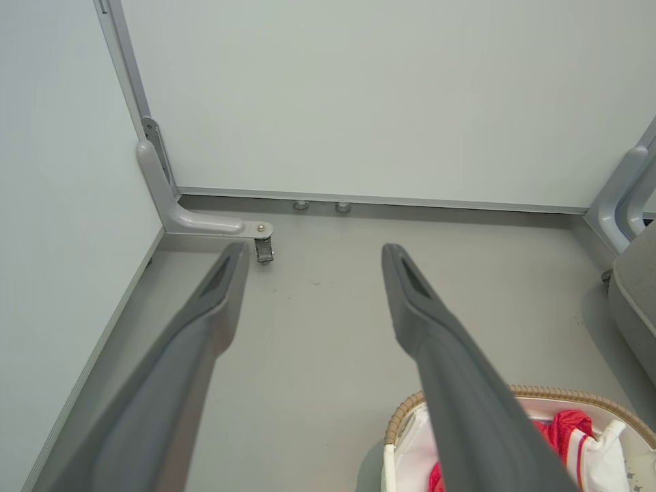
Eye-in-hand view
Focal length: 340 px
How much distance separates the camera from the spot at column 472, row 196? 717 millimetres
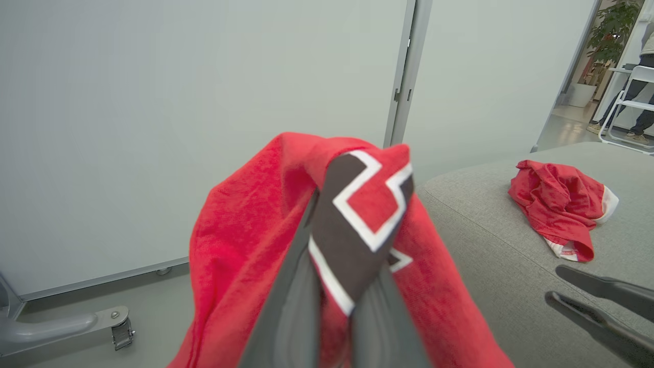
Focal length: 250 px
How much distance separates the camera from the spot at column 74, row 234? 473 millimetres
